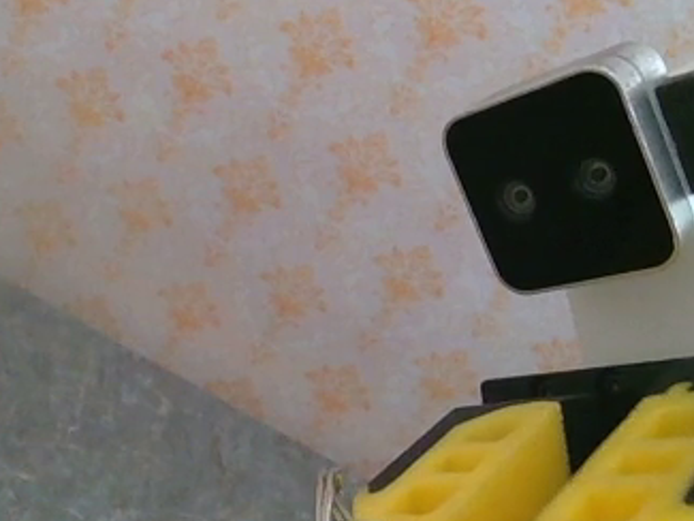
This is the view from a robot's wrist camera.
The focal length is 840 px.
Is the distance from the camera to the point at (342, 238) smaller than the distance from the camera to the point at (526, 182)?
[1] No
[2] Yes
[1]
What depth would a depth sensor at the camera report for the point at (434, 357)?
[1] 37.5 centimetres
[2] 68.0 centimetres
[2]
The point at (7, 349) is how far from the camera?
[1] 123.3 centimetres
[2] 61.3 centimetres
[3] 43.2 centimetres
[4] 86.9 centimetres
[2]
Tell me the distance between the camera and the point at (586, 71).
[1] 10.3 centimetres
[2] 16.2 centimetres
[2]
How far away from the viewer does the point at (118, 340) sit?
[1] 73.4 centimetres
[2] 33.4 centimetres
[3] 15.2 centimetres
[1]
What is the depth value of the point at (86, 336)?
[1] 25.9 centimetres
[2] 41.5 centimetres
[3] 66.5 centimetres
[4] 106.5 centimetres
[3]
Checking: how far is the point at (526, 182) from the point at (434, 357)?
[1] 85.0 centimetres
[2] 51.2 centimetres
[2]
